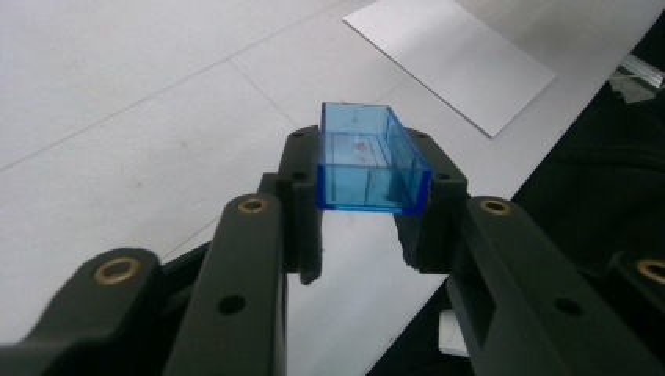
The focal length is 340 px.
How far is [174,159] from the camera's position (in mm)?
193

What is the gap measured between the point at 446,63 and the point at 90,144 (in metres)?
0.25

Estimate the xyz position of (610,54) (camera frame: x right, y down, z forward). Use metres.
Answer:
(0.252, -0.122, 0.306)

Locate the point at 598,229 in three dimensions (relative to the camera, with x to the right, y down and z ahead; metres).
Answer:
(0.172, 0.027, 0.219)

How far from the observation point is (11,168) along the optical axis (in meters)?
0.18

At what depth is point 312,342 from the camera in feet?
0.52

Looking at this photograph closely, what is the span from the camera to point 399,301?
0.17m

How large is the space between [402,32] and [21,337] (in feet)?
0.98

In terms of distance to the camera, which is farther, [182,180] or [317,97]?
[317,97]

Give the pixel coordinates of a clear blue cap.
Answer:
[370,160]

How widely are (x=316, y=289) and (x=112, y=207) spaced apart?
11.3 cm

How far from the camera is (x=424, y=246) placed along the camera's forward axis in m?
0.09

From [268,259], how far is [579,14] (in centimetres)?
40.7

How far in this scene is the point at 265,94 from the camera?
8.84 inches

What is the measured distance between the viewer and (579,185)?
24.1 centimetres

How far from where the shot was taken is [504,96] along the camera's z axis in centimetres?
25.8

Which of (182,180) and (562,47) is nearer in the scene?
(182,180)

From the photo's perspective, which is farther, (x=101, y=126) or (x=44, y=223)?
(x=101, y=126)
